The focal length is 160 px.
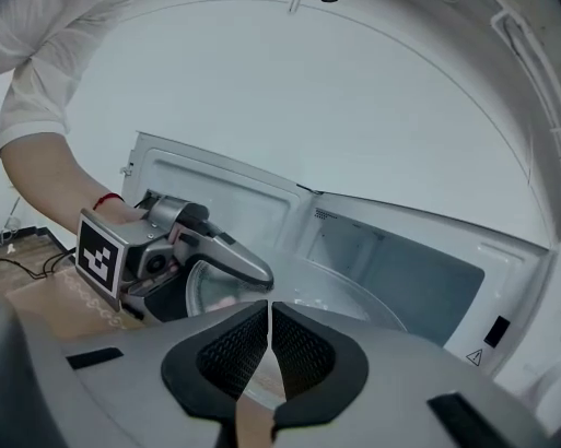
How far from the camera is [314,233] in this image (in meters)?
0.335

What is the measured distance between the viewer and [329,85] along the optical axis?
0.574 metres

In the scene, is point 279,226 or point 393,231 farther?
point 279,226

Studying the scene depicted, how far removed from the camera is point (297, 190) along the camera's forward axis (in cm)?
30.8

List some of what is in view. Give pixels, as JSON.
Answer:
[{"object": "plate", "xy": [347, 306]}]

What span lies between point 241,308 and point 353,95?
0.858 m

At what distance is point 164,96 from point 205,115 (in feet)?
0.715

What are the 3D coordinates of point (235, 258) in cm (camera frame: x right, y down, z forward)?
(-4.4, 3.4, 15.9)

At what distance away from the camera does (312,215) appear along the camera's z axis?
32.3cm

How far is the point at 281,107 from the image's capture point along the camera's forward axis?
1.870 feet

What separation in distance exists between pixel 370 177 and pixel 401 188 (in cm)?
17.5

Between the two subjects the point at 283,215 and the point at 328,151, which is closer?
the point at 283,215

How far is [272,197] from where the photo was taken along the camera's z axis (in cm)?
30.5

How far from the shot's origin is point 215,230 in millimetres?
172

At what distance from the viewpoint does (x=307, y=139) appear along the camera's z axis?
23.90 inches

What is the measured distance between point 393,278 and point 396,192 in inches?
18.03

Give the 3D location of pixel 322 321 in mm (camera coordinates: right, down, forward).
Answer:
(22, 50, 77)

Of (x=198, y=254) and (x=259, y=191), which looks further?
(x=259, y=191)
